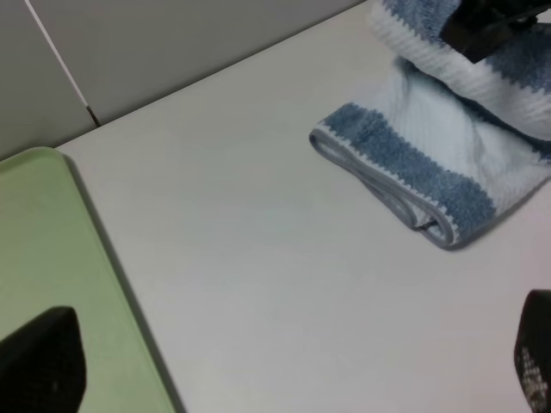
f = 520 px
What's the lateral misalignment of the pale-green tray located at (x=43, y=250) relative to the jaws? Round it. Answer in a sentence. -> The left/right displacement of the pale-green tray located at (x=43, y=250) relative to the tool tip is 23 centimeters to the left.
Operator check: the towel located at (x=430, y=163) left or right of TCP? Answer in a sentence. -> The lateral correction needed for the towel located at (x=430, y=163) is to the right.
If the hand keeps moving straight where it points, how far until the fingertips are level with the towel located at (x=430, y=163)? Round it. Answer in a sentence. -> Counting only the direction the gripper points, the towel located at (x=430, y=163) is ahead of the jaw tips by 35 centimeters.
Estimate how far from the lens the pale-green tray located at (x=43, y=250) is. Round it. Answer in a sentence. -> Along the camera's viewing axis, the pale-green tray located at (x=43, y=250) is 50 centimeters out.
